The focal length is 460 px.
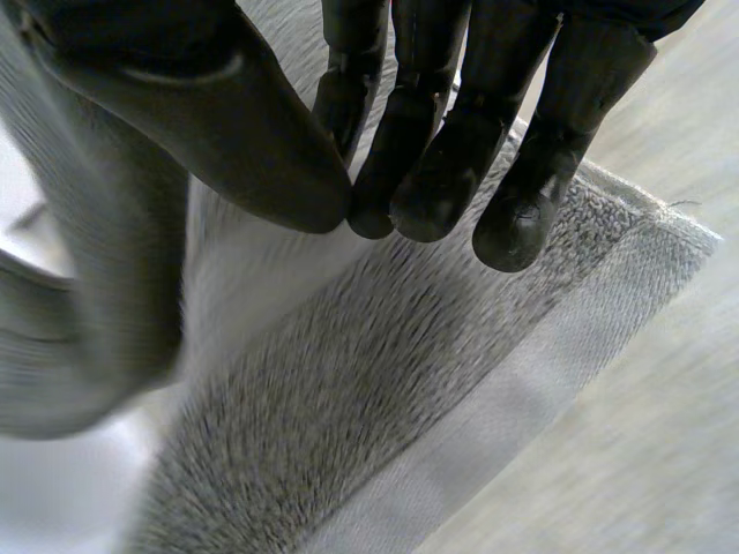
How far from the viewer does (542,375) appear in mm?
497

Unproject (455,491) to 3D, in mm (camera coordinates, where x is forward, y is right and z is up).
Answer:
(482, 96, -232)

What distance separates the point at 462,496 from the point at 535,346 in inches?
7.07

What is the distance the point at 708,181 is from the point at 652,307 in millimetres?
164

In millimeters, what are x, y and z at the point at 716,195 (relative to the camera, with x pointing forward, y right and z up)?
(508, 396, 88)

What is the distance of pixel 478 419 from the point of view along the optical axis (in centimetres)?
49.8

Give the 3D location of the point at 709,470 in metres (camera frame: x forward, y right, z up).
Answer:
(0.436, 0.333, -0.191)

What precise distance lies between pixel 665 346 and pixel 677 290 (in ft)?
0.212

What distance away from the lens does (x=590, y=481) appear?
17.97 inches

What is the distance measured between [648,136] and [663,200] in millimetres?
86

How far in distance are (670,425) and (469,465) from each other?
0.206 meters

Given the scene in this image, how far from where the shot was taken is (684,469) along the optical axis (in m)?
0.441

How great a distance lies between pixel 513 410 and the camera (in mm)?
493

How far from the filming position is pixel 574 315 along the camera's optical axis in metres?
0.507

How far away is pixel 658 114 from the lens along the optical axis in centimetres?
55.2

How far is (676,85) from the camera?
0.557 m

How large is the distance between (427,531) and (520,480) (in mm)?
111

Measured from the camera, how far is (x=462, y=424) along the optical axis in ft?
1.637
